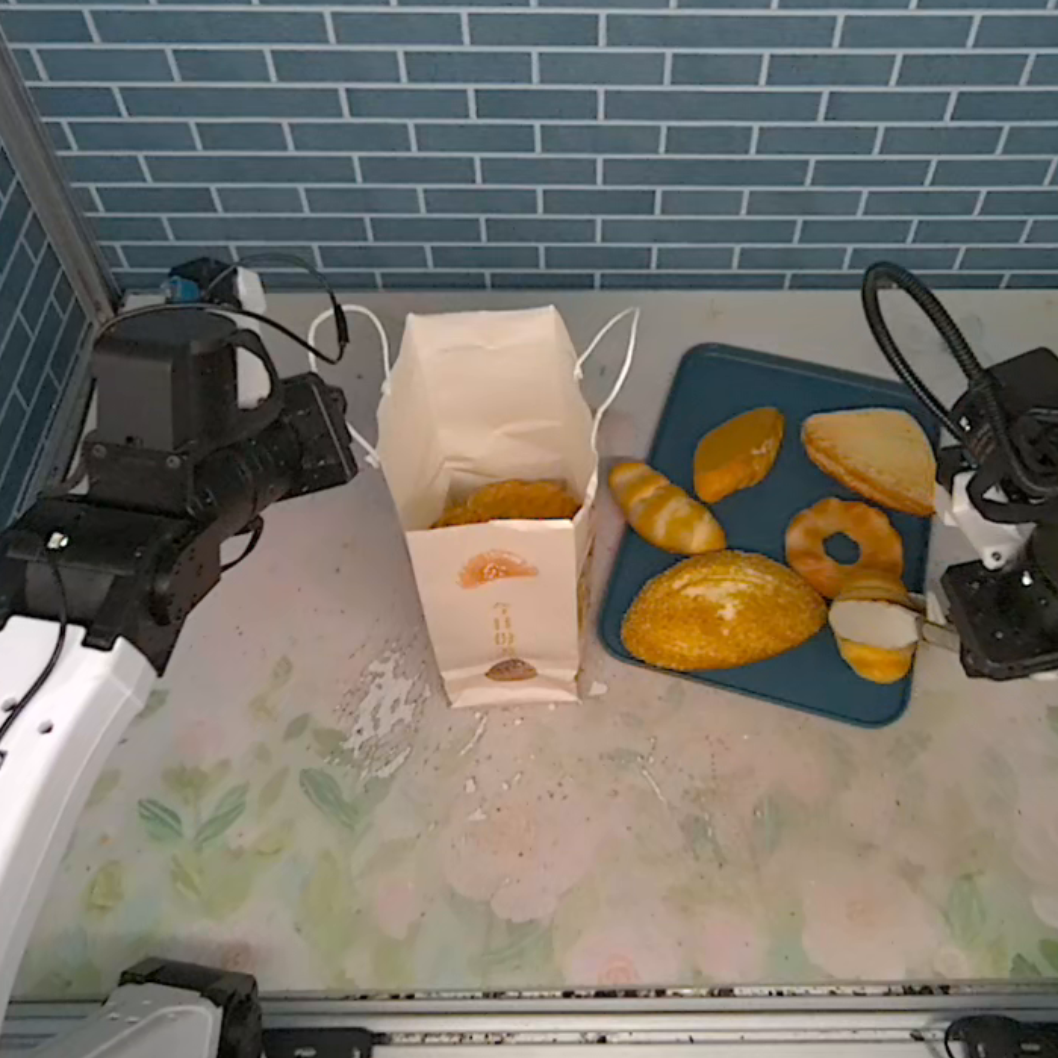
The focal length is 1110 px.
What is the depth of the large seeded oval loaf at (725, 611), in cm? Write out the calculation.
Opposite edges: (725, 553), (725, 669)
Real size ≈ 9.6 cm
Size in the image = 669 − 553 = 116 px
Depth = focal length × real size / size in the image = 1110 × 9.6 / 116 = 91.9 cm
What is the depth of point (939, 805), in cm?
88.7
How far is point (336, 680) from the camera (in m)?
0.951
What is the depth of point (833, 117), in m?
1.107
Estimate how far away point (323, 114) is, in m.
1.110
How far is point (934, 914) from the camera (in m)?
0.831
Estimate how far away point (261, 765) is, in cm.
90.4
